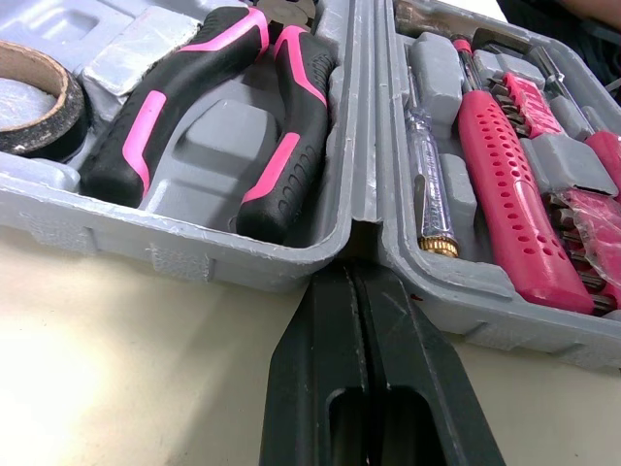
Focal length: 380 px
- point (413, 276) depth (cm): 8.3
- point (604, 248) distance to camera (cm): 10.8
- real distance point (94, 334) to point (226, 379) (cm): 2.8
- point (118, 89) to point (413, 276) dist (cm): 8.8
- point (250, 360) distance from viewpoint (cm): 8.1
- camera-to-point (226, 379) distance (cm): 7.8
